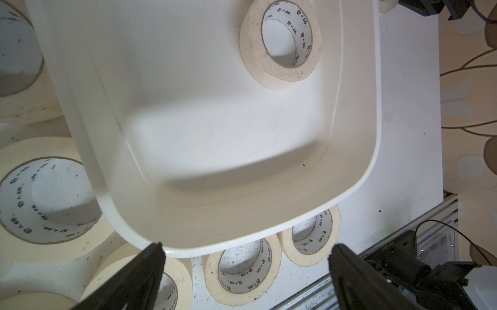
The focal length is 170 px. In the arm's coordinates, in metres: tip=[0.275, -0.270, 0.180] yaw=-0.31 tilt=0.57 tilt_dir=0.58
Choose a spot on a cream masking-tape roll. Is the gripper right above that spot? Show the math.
Cream masking-tape roll: pixel (237, 287)
Where the gripper would land: (205, 188)
Gap right in the picture ≈ 0.042 m
Gap up in the picture ≈ -0.139 m
Picture right, in the arm's axes = (cos(yaw), sin(yaw)) = (cos(-0.31), sin(-0.31)) = (0.952, -0.305)
Picture up, in the arm's axes = (-sin(yaw), cos(yaw)) = (0.305, 0.952)
Move = gap right × picture right + gap up × picture up = 0.042 × (0.952, -0.305) + (-0.139) × (0.305, 0.952) = (-0.002, -0.145) m
Goal = tip + move = (0.275, -0.270) + (-0.002, -0.145) = (0.273, -0.415) m
Distance to move = √((-0.002)² + (-0.145)²) = 0.145 m
Lined up (within 0.02 m)? 0.145 ≥ 0.02, so no
